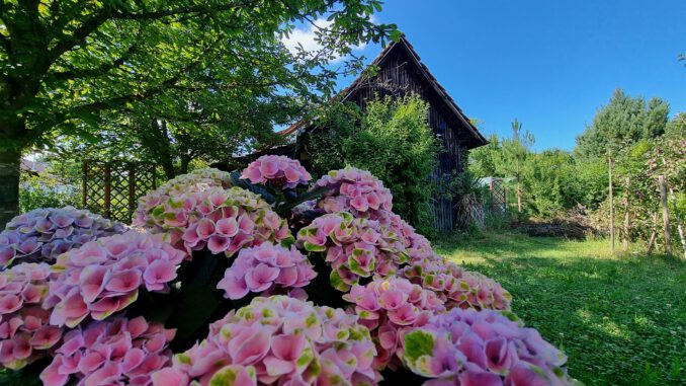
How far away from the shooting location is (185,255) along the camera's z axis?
0.81 m

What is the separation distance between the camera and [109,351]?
0.56m

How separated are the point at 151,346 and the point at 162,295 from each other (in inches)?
5.5

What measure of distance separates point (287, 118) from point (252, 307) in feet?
19.6

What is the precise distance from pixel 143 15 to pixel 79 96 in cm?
216

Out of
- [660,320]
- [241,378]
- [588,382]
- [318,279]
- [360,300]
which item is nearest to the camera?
[241,378]

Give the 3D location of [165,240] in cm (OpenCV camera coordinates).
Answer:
(-42, 11, 79)

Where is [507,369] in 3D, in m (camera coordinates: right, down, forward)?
(0.22, 0.24, 0.45)

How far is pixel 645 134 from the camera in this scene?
2138 centimetres

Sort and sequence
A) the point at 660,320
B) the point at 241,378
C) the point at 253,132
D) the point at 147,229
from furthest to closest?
the point at 253,132
the point at 660,320
the point at 147,229
the point at 241,378

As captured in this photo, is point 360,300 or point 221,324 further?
point 360,300

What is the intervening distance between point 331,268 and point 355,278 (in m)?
0.11

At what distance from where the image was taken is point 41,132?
2.59 m

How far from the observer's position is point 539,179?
12.0m

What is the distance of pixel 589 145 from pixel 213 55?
89.7ft

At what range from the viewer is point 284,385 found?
1.35ft

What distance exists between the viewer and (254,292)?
26.3 inches

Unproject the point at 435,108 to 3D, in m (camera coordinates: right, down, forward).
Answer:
(2.63, -2.39, 9.56)

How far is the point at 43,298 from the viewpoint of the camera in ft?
2.25

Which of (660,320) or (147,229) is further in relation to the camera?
(660,320)

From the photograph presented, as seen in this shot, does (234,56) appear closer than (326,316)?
No

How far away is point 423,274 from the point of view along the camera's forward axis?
3.03 ft

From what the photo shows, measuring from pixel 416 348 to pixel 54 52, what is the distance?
3396 mm
